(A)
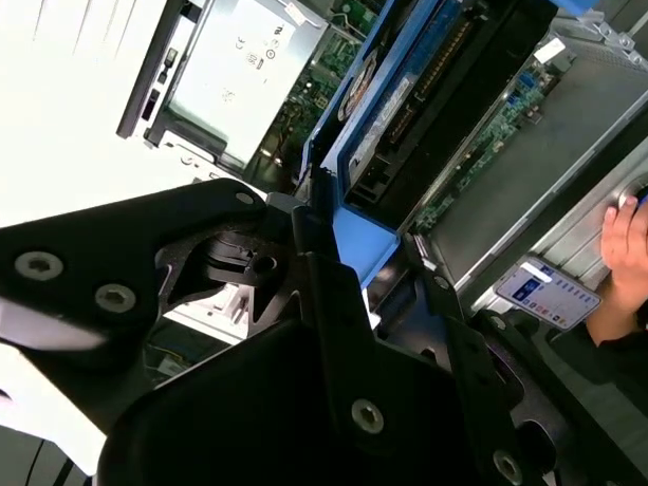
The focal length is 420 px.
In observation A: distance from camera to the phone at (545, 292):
0.614 metres
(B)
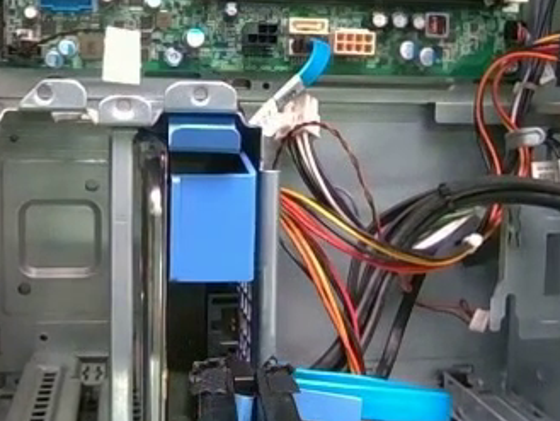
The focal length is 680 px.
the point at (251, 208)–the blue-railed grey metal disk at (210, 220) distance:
0.010 metres
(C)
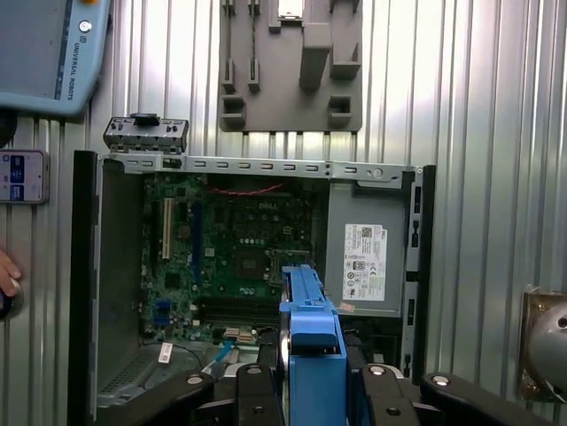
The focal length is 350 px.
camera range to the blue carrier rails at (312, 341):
0.131 metres
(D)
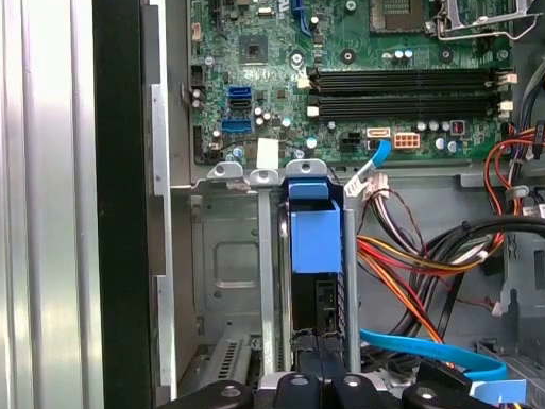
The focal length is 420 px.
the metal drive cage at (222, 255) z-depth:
0.333 metres
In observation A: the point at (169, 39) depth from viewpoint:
0.294 metres
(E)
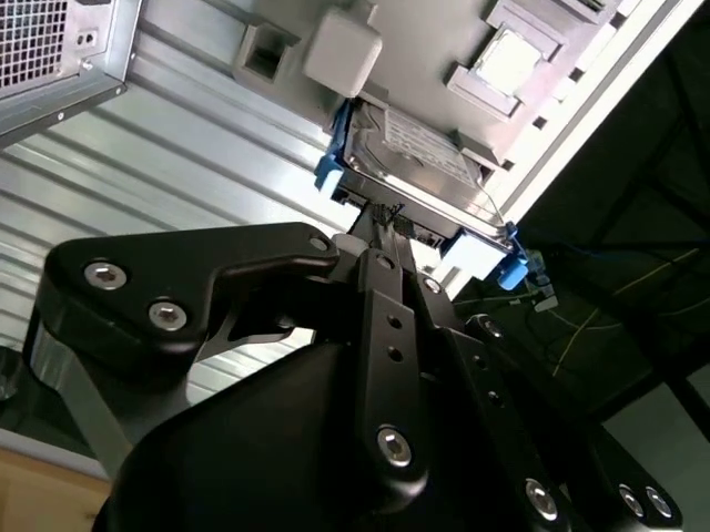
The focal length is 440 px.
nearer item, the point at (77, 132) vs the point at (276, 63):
The point at (276, 63)
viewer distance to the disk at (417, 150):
0.265 metres
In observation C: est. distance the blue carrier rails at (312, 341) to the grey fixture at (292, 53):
0.464 metres
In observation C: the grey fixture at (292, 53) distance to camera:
0.500 metres
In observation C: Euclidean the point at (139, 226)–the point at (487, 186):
0.504 metres
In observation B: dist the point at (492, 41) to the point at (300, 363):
0.176 metres
